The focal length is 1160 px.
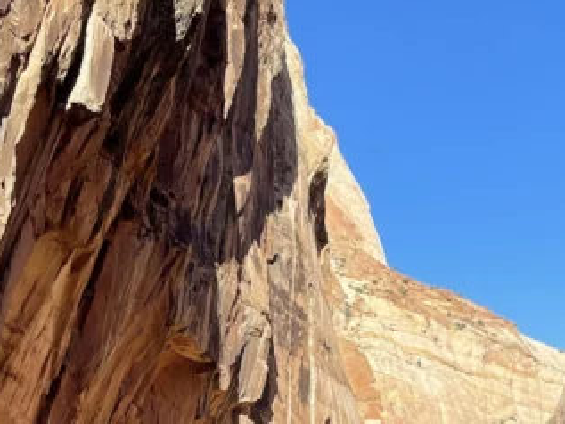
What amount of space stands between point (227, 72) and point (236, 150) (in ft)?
13.5

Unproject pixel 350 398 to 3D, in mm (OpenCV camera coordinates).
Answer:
(2947, 8040, 49970)

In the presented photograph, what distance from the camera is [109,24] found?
73.8 feet

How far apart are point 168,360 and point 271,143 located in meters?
12.7

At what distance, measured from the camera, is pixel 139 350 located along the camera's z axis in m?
29.8

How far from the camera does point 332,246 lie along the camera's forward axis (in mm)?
69528

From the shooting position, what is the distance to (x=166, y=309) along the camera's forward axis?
30099 mm

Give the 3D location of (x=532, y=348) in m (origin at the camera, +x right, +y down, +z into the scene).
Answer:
(15.95, 8.78, 72.70)

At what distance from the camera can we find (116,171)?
25321 millimetres

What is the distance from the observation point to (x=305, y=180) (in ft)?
157

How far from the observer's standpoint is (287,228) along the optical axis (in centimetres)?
4332

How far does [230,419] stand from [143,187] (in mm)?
11336

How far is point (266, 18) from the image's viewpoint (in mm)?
42489

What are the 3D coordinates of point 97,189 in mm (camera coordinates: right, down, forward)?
(-3655, -437, 24487)

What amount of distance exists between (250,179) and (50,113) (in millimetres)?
17377

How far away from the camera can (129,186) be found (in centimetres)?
2686
